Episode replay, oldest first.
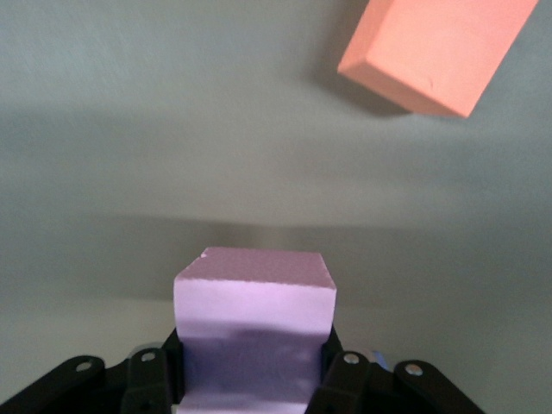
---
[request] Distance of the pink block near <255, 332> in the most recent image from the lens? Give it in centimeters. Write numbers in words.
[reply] Twelve centimetres
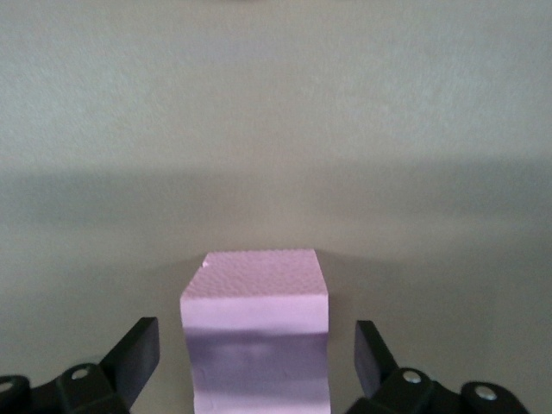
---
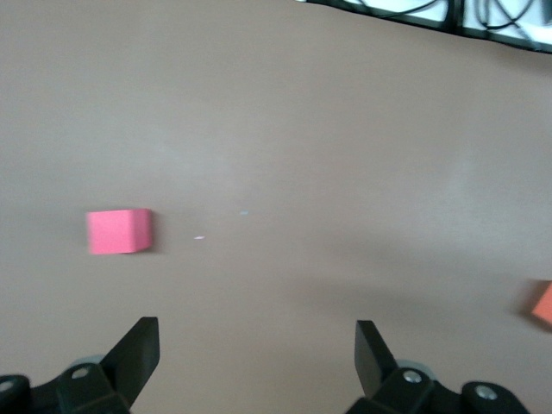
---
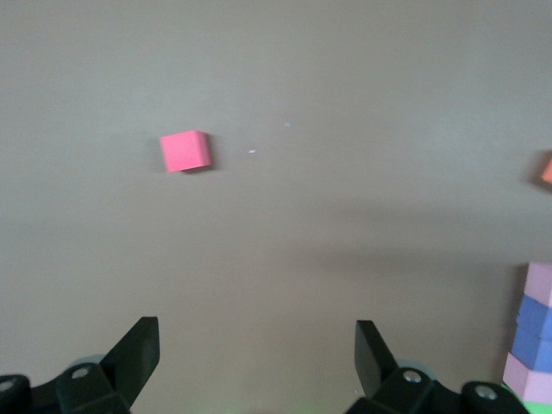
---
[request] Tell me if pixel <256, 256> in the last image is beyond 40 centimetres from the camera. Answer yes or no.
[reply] Yes
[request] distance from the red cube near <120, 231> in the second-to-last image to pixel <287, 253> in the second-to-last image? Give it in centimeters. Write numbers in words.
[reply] Twenty-four centimetres
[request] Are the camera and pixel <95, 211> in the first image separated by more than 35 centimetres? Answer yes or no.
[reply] No
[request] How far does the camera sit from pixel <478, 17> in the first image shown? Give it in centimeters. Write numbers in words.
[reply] Fifteen centimetres
